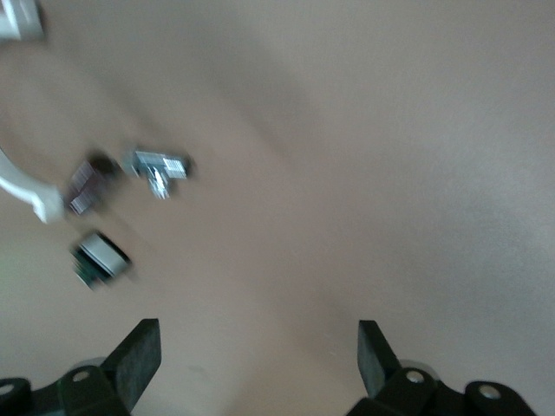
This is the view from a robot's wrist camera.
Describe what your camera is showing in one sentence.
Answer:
Two black gripper fingers reach in from the bottom over a plain beige-grey surface, with a few small, slightly blurry objects scattered towards the left.
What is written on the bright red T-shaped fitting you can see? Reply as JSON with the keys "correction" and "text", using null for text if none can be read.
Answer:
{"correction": "The T-shaped fitting is shiny silver, not red.", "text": null}
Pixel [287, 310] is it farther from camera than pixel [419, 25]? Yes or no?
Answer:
yes
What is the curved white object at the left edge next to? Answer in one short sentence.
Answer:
It is next to a small dark purplish-brown object.
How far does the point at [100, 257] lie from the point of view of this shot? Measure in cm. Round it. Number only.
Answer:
35
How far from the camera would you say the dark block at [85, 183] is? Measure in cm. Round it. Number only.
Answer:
32
